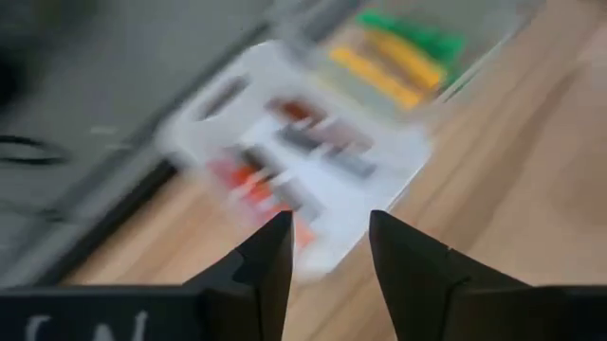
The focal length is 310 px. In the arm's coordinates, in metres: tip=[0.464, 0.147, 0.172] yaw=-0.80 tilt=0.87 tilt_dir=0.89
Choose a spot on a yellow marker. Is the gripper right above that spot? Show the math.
Yellow marker: at (427, 71)
Where the gripper would land: (347, 296)
Gap right in the picture ≈ 0.099 m
Gap up in the picture ≈ 0.216 m
Picture right, in the arm's axes = (cos(yaw), sin(yaw)) = (cos(-0.80), sin(-0.80)) = (0.697, -0.717)
Picture up, in the arm's axes = (-sin(yaw), cos(yaw)) = (0.717, 0.697)
Move = gap right × picture right + gap up × picture up = 0.099 × (0.697, -0.717) + 0.216 × (0.717, 0.697) = (0.224, 0.080) m
New position = tip + move = (0.464, 0.147) + (0.224, 0.080) = (0.688, 0.227) m
Distance to move = √(0.224² + 0.080²) = 0.238 m
Lined up (within 0.02 m)? 0.238 ≥ 0.02, so no
